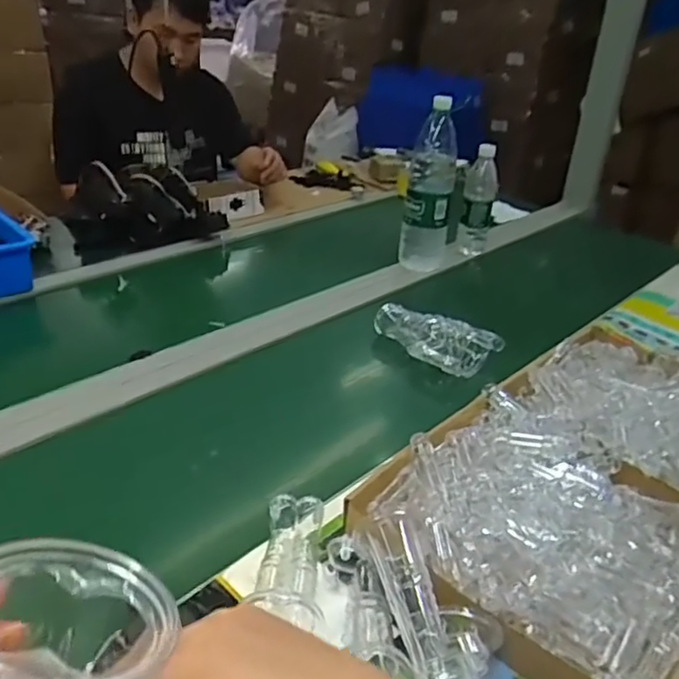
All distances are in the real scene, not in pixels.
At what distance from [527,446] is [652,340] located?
567mm

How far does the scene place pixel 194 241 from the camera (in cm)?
134.9

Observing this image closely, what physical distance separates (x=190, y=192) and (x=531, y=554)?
3.649 feet

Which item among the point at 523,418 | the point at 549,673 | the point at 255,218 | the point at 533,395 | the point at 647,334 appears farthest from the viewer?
the point at 255,218

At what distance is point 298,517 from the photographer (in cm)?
60.8

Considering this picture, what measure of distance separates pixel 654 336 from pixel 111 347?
105.2 centimetres

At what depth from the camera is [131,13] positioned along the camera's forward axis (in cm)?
158.0

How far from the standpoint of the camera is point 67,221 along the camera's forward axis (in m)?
1.252

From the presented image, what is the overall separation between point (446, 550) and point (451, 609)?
68mm

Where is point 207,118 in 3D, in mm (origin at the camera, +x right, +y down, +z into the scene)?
(-385, -647, 1828)

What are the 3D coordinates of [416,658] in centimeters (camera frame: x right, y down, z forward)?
(5.8, 23.7, 46.5)

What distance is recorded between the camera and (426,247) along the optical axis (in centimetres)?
129.6

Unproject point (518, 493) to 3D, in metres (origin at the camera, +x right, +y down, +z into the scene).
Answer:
(0.172, 0.149, 0.601)

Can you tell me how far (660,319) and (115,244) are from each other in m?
1.052

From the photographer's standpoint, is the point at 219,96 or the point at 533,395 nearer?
the point at 533,395

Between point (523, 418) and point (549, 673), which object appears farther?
point (523, 418)

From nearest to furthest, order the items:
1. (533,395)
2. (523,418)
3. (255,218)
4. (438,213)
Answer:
1. (523,418)
2. (533,395)
3. (438,213)
4. (255,218)

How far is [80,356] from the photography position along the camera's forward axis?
1.256m

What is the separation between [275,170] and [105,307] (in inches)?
21.16

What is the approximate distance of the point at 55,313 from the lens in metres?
1.201

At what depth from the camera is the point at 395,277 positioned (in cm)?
131.9

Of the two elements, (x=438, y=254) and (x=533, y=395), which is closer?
(x=533, y=395)

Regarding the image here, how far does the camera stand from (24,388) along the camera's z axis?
3.859ft
